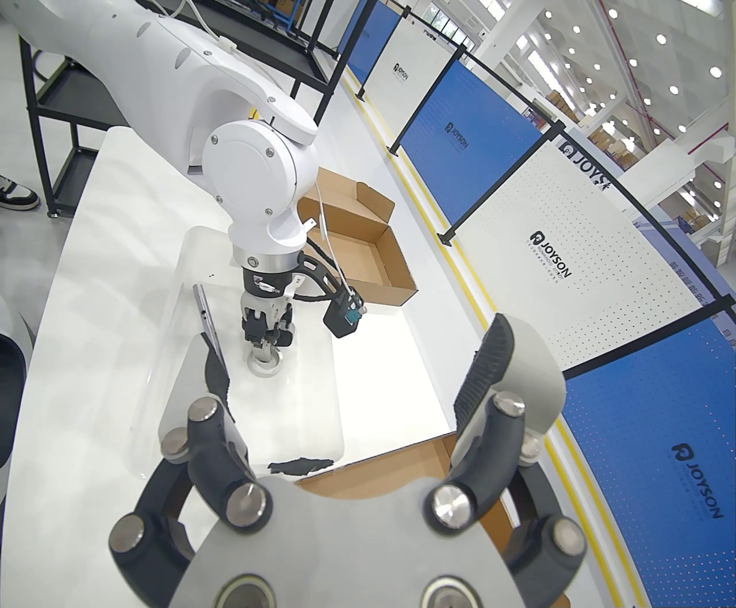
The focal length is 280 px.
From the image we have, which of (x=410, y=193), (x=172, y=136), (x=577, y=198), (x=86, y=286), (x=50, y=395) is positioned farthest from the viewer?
(x=410, y=193)

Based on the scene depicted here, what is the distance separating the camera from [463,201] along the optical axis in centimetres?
224.7

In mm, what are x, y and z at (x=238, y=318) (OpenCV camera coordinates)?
(-181, 22, 423)

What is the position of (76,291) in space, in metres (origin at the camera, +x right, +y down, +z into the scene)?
(-0.346, -0.018, 0.328)

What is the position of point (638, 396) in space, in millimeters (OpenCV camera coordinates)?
(1467, 471, 1358)

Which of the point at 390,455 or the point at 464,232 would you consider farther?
the point at 464,232

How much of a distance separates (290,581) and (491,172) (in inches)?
98.94

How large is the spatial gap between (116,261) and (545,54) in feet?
18.564

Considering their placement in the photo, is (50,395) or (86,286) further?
(86,286)

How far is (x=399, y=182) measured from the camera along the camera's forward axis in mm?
2526

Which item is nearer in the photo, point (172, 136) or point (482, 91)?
point (172, 136)

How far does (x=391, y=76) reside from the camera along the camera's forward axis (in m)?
2.951

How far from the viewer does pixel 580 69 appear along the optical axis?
11.506 ft

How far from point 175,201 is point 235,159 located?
1.162 feet

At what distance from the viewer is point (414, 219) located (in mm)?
2367

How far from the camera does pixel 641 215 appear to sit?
4.705 feet

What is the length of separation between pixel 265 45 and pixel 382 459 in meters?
1.066

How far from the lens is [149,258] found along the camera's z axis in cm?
40.4

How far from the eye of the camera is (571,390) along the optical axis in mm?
1579

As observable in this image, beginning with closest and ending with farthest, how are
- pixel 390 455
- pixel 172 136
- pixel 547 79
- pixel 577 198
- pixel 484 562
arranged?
pixel 484 562, pixel 172 136, pixel 390 455, pixel 577 198, pixel 547 79

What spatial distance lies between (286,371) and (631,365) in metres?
1.863

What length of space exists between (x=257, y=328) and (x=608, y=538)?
7.527 feet

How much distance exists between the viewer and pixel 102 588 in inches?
8.34
